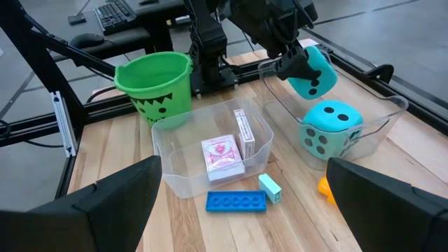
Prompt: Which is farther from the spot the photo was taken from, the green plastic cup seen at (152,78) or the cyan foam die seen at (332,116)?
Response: The green plastic cup.

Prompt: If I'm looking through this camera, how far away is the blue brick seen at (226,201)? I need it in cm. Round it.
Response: 38 cm.

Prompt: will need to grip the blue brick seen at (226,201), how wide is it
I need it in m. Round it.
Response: 0.03 m.

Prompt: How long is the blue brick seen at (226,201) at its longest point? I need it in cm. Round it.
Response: 10 cm.

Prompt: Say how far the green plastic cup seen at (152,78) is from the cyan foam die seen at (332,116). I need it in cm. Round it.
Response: 42 cm.

